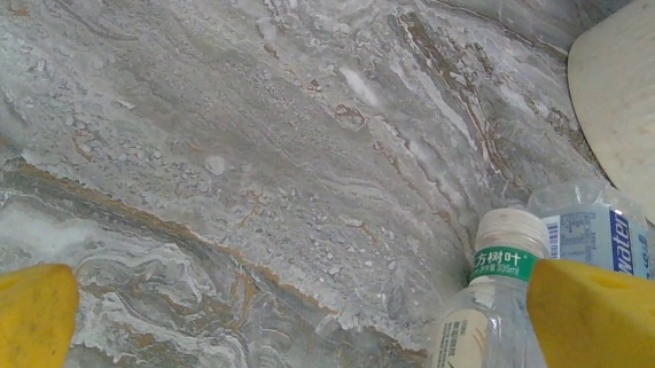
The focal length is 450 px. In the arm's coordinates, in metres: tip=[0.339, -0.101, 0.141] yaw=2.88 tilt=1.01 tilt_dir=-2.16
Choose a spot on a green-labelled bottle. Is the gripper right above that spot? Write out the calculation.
Green-labelled bottle: at (489, 303)
Where the gripper would land: (165, 321)
Error right in the image ≈ 0.155 m
Error up in the image ≈ 0.012 m
Image right, in the arm's axes = (cos(yaw), sin(yaw)) = (cos(2.88), sin(2.88)) = (-0.966, 0.259)
Image up, in the arm's axes = (-sin(yaw), cos(yaw)) = (-0.259, -0.966)
Move = error right × image right + error up × image up = 0.155 × (-0.966, 0.259) + 0.012 × (-0.259, -0.966) = (-0.153, 0.029) m
Goal = tip + move = (0.339, -0.101) + (-0.153, 0.029) = (0.186, -0.072) m
Length of the move = √((-0.153)² + 0.029²) = 0.156 m
Lined up (within 0.02 m)? 0.156 ≥ 0.02, so no
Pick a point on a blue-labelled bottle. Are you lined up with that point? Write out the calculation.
Blue-labelled bottle: at (597, 233)
Where the gripper would land: (165, 321)
Error right in the image ≈ 0.230 m
Error up in the image ≈ 0.051 m
Image right, in the arm's axes = (cos(yaw), sin(yaw)) = (cos(2.88), sin(2.88)) = (-0.966, 0.259)
Image up, in the arm's axes = (-sin(yaw), cos(yaw)) = (-0.259, -0.966)
Move = error right × image right + error up × image up = 0.230 × (-0.966, 0.259) + 0.051 × (-0.259, -0.966) = (-0.235, 0.010) m
Goal = tip + move = (0.339, -0.101) + (-0.235, 0.010) = (0.104, -0.091) m
Length of the move = √((-0.235)² + 0.010²) = 0.235 m
Lined up (within 0.02 m)? 0.235 ≥ 0.02, so no
